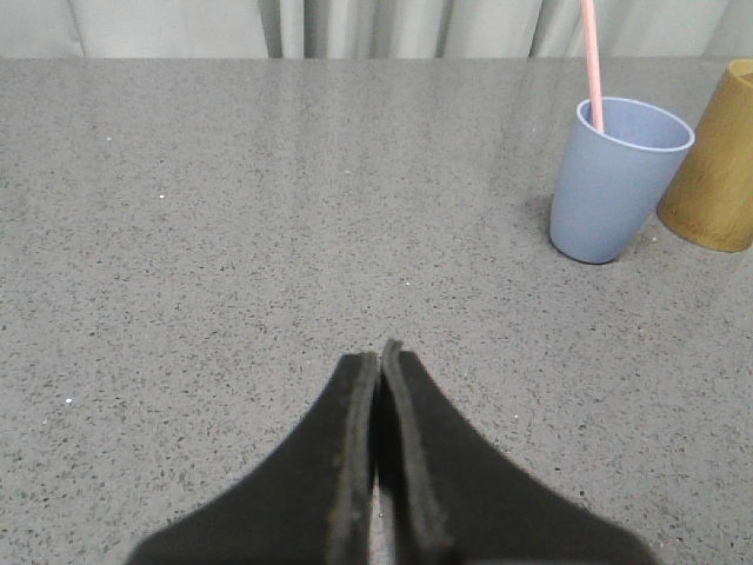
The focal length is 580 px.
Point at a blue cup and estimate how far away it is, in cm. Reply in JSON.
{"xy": [618, 171], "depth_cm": 37.7}
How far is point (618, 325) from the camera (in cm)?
39.0
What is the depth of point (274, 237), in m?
0.424
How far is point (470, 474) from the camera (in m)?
0.072
